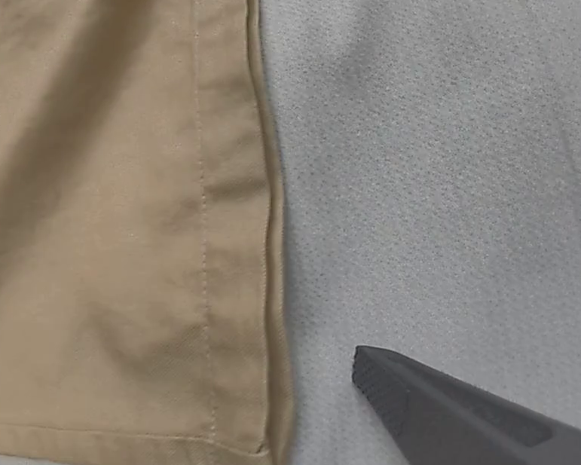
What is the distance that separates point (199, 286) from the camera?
0.108m

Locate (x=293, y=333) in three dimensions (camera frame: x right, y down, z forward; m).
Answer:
(0.001, 0.026, 0.104)

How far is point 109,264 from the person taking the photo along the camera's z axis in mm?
118

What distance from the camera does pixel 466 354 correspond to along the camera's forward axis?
0.312 ft

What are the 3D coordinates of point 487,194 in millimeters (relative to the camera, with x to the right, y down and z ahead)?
(49, -8, 96)

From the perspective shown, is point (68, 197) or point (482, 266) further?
point (68, 197)

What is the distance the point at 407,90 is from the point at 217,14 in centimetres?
6.5

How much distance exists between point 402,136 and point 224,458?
9.8cm

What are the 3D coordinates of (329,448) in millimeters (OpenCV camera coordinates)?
(12, 56, 100)

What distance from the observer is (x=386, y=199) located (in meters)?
0.101

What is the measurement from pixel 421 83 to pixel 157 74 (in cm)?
8.3

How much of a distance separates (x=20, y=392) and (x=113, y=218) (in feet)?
0.262

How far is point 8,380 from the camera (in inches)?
4.84

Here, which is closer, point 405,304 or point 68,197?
point 405,304

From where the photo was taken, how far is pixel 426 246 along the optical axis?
99mm

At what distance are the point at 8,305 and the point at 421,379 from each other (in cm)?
14.2

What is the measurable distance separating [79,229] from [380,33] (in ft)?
0.377

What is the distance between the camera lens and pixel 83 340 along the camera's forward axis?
0.384 feet

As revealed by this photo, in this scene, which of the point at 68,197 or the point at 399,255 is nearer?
the point at 399,255

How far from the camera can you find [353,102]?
10.4cm

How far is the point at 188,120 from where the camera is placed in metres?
0.114
